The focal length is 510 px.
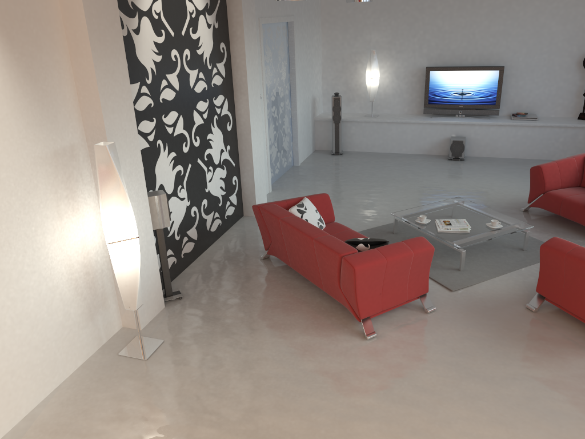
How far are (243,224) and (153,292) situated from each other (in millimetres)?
2255

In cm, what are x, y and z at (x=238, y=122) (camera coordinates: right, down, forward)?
(-70, -126, 659)

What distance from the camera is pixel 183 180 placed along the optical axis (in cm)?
545

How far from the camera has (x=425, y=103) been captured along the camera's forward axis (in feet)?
31.7

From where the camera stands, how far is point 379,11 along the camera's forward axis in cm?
954

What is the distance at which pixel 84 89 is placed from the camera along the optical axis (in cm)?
381

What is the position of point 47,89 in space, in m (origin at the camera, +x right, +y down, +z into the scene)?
(-1.73, -0.92, 3.57)

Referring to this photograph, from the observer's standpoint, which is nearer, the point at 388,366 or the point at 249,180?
the point at 388,366

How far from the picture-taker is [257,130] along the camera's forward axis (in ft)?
22.2

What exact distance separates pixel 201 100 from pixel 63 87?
6.94 ft

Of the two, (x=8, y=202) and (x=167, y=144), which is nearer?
(x=8, y=202)

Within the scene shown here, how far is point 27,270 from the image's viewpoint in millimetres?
3536

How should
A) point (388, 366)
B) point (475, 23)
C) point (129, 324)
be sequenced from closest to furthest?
point (388, 366)
point (129, 324)
point (475, 23)

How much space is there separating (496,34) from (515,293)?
599 centimetres

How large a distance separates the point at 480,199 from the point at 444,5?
158 inches

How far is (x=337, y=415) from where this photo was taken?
139 inches

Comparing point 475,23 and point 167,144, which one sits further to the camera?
point 475,23

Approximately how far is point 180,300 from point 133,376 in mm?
1134

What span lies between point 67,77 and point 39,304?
168 centimetres

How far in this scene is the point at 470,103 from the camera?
942 cm

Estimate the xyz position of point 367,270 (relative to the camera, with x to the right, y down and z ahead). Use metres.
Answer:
(0.61, 0.41, 4.14)

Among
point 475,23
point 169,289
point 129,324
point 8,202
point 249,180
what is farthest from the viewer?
point 475,23

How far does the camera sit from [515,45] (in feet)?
29.7
